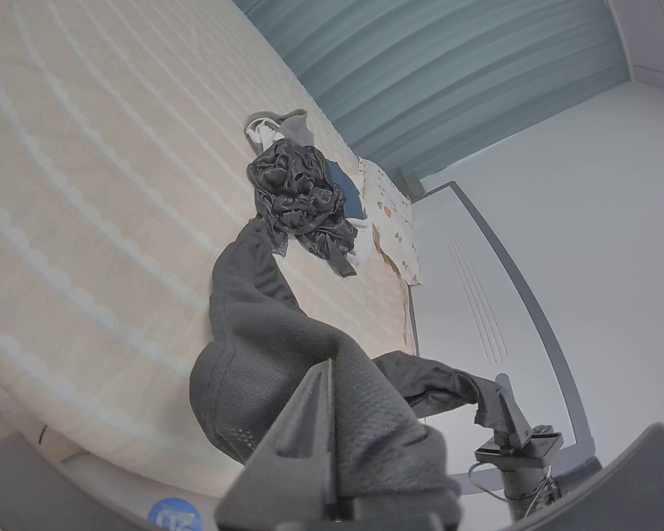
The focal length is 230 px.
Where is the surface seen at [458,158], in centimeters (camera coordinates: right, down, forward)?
(95.7, -79.4, 148.8)

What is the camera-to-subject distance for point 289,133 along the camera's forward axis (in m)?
0.46

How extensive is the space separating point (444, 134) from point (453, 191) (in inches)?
21.28

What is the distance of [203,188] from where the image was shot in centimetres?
31.6

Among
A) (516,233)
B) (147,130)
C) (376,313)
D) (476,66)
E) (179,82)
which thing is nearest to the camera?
(147,130)

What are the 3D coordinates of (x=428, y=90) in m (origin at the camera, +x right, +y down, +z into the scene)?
(0.640, -1.149, 1.204)

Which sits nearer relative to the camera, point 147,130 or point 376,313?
point 147,130

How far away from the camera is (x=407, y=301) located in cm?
89.1

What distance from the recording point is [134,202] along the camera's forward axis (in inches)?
8.54

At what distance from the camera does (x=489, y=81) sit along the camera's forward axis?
3.489 ft

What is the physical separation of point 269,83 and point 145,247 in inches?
30.65

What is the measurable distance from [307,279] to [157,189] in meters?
0.30

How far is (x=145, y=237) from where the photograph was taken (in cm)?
22.1

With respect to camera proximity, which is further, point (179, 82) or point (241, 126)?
point (241, 126)

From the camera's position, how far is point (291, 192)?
42.3cm

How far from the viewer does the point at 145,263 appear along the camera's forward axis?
213 millimetres

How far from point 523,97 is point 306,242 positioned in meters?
1.89

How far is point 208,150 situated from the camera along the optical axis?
0.34 m

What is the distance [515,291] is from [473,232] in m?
0.38

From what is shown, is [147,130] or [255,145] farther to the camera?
[255,145]

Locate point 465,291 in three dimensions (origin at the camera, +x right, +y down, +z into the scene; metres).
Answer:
(0.496, 0.104, 0.784)

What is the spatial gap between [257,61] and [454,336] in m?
1.23

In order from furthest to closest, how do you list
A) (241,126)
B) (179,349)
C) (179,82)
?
1. (241,126)
2. (179,82)
3. (179,349)
